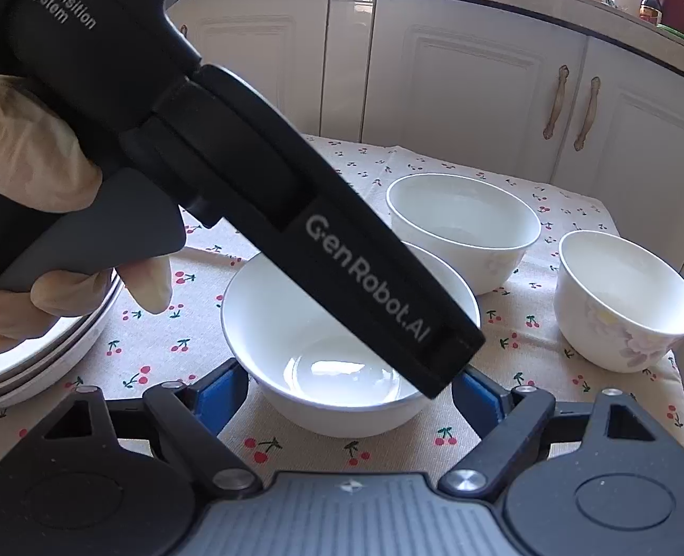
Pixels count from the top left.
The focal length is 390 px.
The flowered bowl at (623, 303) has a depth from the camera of 232 mm.
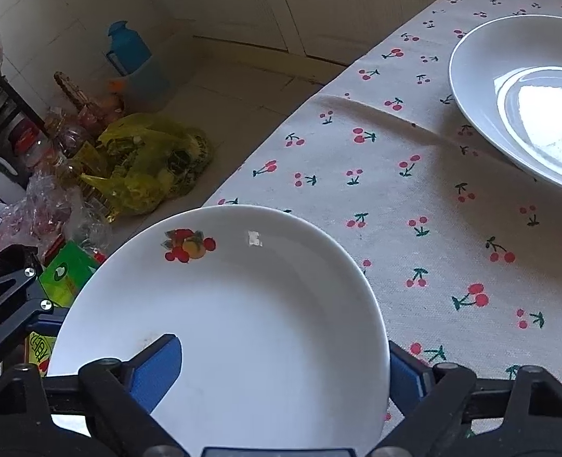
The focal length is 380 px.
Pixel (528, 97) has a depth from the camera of 211 mm.
